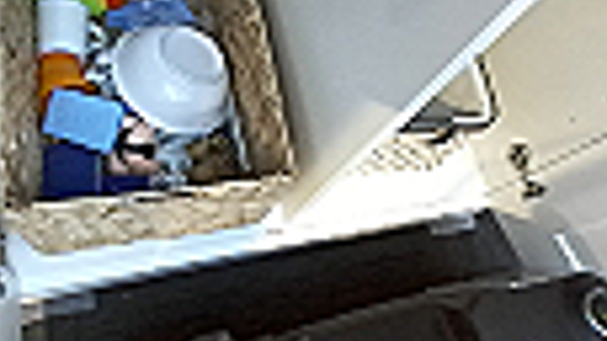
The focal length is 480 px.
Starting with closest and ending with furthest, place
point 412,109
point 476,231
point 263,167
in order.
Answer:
point 412,109, point 263,167, point 476,231

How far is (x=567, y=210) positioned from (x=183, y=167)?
58.3 cm

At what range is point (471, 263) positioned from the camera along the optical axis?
0.918 m

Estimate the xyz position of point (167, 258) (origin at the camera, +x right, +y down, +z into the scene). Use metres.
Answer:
(-0.194, 0.126, 0.680)

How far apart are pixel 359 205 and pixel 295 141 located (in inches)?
8.81

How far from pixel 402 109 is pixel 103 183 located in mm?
425

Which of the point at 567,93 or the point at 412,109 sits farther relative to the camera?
the point at 567,93

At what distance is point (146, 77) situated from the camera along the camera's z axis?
63.9cm

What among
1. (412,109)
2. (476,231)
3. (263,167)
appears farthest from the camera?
(476,231)

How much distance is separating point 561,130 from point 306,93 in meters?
0.424

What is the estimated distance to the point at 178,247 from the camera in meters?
0.683

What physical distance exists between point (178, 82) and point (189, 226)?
0.640 feet

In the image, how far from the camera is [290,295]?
793 millimetres

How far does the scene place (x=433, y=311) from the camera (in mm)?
612

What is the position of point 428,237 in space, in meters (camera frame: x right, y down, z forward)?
(0.235, 0.125, 0.910)

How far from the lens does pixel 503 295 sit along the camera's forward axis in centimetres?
60.0

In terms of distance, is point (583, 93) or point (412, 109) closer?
point (412, 109)

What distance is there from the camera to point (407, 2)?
0.358m

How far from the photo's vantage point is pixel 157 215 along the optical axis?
563 mm

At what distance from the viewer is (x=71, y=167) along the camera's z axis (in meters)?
0.621

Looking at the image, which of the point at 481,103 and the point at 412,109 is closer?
the point at 412,109

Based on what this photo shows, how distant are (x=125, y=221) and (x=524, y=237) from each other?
65.3cm

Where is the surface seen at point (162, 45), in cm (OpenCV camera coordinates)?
(-19.4, -17.2, 64.3)
